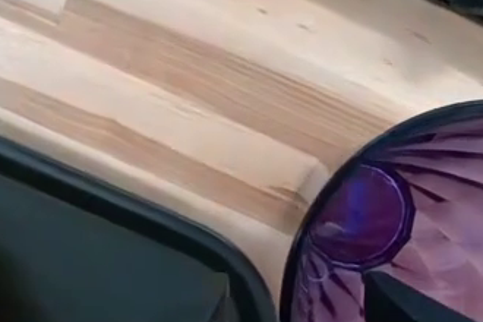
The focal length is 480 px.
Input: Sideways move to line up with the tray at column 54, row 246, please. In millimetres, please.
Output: Left 123 millimetres
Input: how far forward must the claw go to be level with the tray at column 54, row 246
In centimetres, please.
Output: 14 centimetres
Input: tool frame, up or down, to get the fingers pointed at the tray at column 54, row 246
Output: Down
